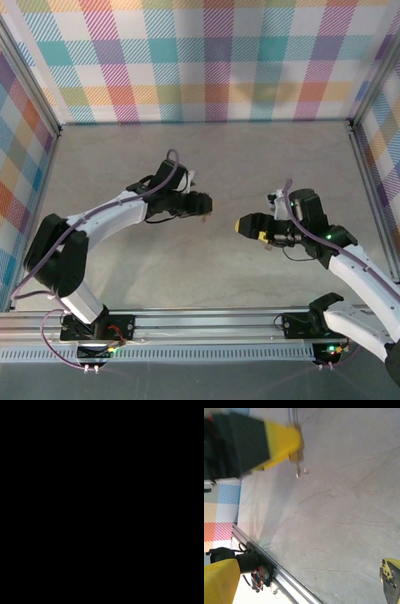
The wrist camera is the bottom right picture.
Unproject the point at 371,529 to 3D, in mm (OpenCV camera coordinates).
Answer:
(103, 34, 232)

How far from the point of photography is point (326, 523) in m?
0.302

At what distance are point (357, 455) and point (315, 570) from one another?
9.05 inches

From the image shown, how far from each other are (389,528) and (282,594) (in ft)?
1.057

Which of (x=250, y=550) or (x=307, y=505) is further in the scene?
(x=250, y=550)

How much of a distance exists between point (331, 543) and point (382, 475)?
0.469 ft

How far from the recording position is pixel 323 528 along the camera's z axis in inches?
12.06

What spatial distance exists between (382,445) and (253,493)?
18.41 inches

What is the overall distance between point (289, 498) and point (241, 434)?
264 mm

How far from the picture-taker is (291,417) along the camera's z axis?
41.5cm

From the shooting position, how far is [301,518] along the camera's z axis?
36.3cm

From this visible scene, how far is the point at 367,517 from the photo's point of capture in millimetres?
239

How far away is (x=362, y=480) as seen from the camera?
247 millimetres

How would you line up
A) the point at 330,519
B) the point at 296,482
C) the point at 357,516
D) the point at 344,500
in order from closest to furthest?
the point at 357,516 → the point at 344,500 → the point at 330,519 → the point at 296,482

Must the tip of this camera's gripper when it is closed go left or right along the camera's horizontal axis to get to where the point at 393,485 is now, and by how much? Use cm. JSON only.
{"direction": "right", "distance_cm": 11.9}

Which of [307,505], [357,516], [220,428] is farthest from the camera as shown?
[307,505]

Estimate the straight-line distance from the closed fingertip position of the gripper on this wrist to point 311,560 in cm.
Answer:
24.9

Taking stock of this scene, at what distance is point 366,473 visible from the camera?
9.56 inches

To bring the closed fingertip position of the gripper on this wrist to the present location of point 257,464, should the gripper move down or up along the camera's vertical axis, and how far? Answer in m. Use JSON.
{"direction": "up", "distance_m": 0.074}

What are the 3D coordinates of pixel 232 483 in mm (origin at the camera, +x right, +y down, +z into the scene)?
(-315, -103, 733)

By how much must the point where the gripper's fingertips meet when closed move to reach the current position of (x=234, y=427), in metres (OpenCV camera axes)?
(-0.063, -0.104, 0.048)

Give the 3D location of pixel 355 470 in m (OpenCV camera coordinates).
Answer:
(0.086, -0.058, 0.259)

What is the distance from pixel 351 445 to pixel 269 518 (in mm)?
312

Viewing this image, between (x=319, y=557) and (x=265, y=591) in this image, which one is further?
(x=265, y=591)

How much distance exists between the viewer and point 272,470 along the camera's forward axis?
47.9 centimetres

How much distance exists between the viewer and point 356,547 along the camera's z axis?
9.85 inches

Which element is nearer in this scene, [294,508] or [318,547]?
[318,547]
